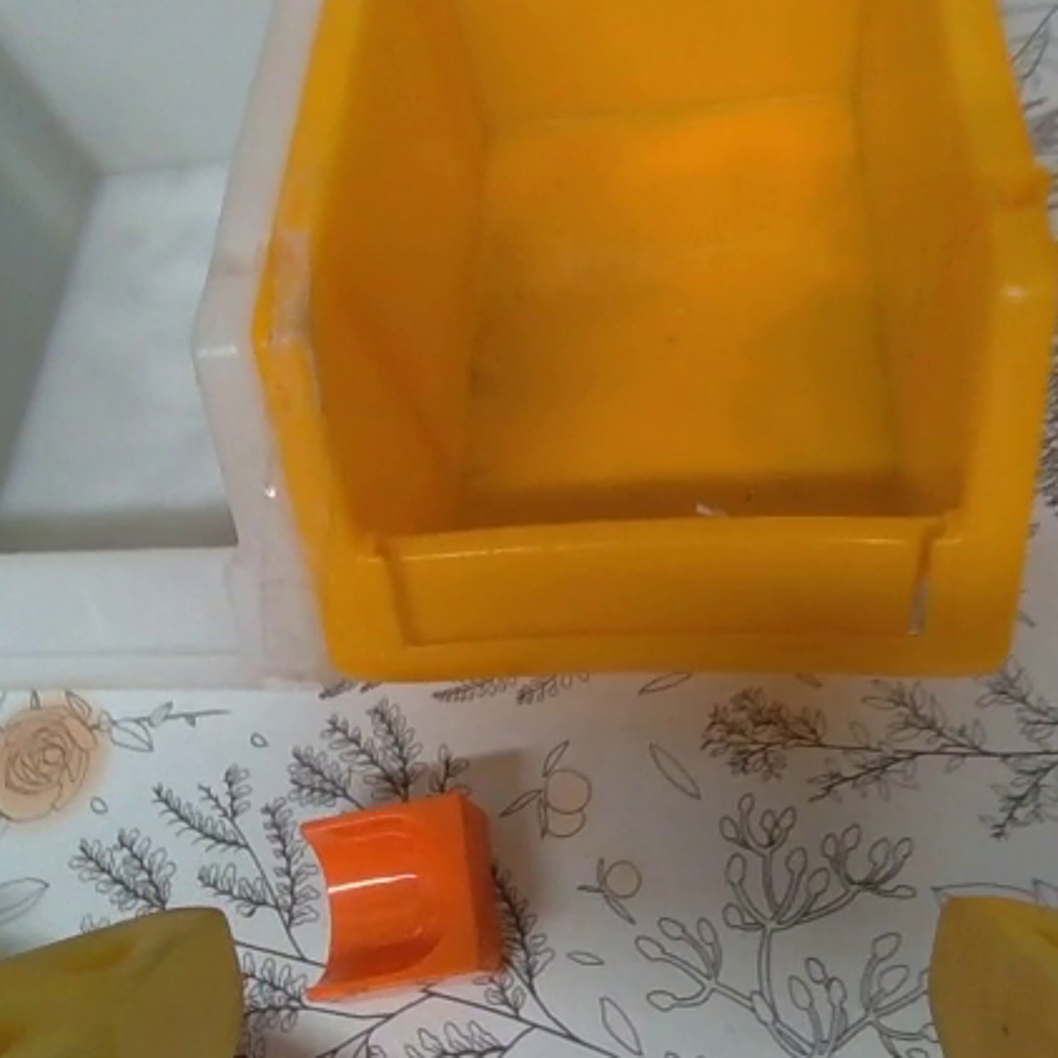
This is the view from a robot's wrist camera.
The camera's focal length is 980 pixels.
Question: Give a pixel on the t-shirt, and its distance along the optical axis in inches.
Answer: Not in the image

Question: What distance separates the white bin from the camera? No need to be exact.
Answer: 10 inches

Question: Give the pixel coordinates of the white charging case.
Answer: No white charging case in this image

Question: Can the camera see the orange lego right now?
Answer: Yep

Question: Where in the image can you see an orange-yellow bin?
Answer: 693,327

